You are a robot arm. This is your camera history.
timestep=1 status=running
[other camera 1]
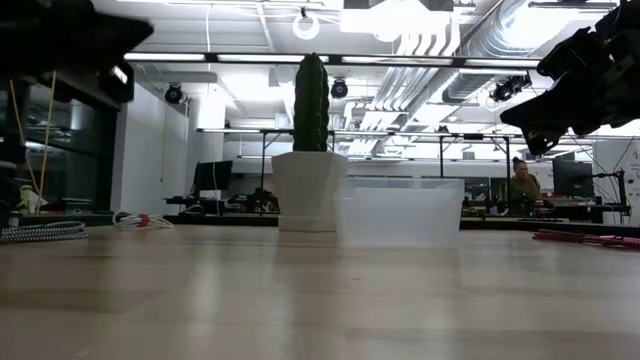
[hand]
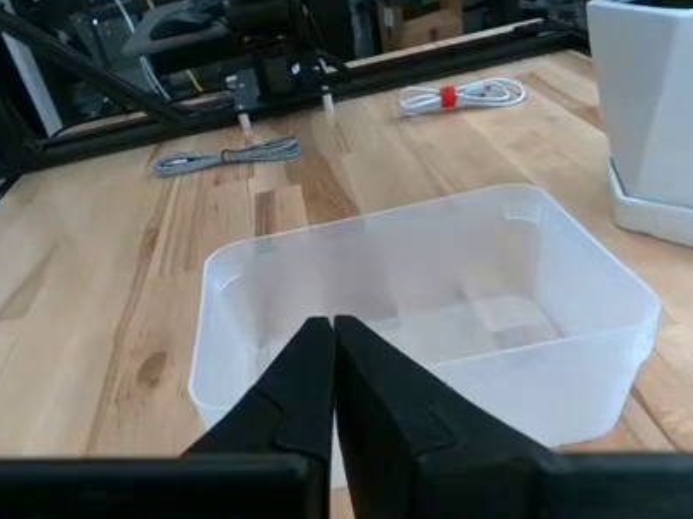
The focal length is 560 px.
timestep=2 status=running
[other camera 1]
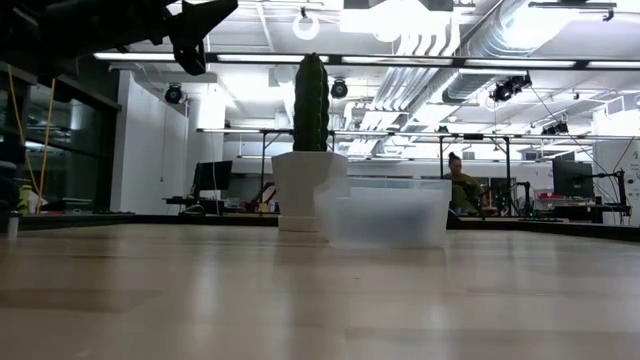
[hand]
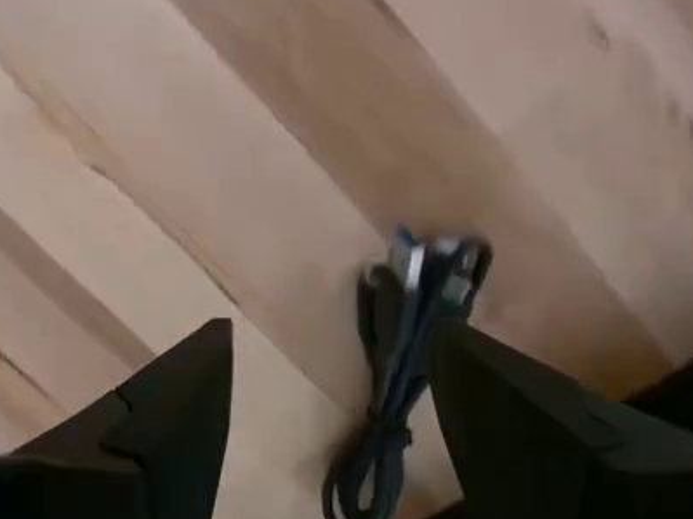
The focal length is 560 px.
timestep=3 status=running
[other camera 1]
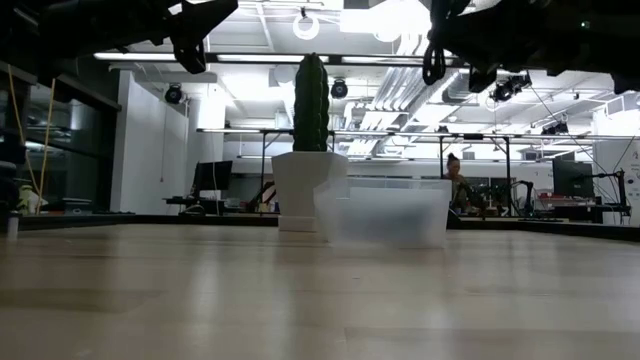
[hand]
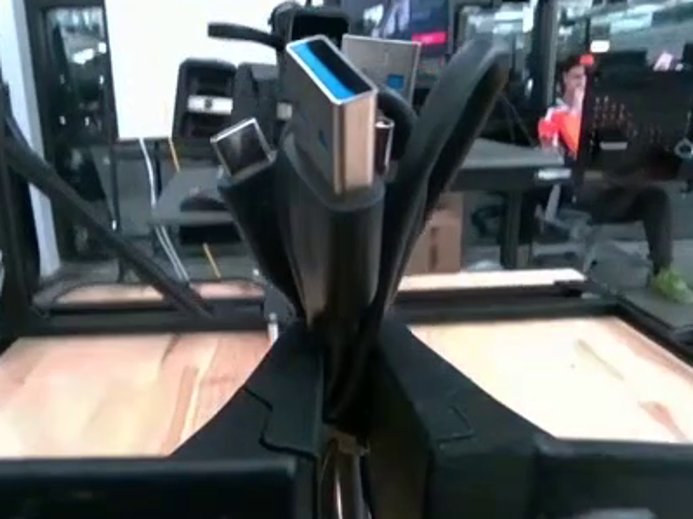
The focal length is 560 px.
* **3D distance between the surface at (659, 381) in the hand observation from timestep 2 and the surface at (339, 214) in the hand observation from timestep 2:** 12.1 cm
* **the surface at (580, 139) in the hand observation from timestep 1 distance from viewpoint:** 52.0 cm
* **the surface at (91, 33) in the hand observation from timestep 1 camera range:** 327.1 cm
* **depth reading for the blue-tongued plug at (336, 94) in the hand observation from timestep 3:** 7.5 cm
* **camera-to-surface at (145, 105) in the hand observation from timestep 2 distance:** 17.2 cm
